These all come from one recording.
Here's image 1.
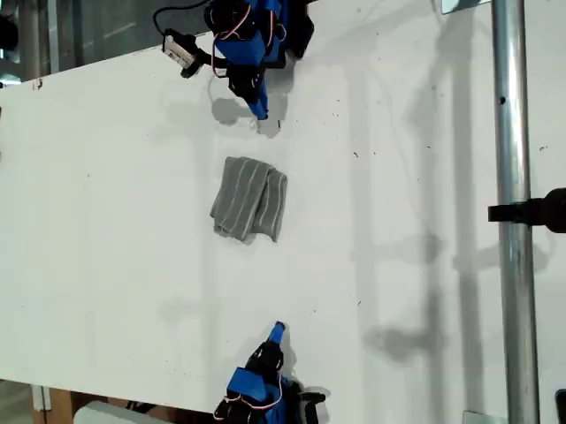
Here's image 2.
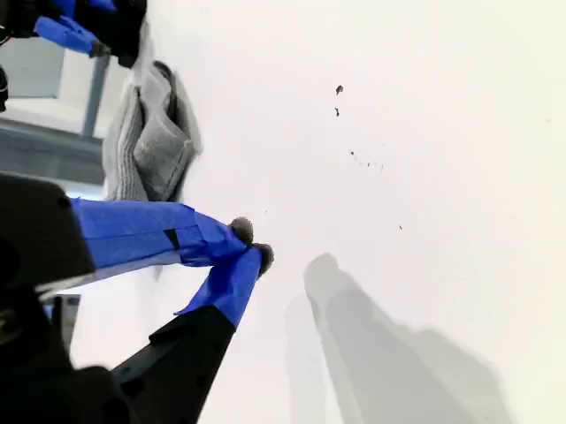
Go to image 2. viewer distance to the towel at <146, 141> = 316 mm.
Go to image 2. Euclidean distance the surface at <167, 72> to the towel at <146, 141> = 100 mm.
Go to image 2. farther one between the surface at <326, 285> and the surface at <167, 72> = The surface at <167, 72>.
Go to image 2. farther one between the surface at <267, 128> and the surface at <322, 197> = The surface at <267, 128>.
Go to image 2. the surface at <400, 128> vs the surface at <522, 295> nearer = The surface at <522, 295>.
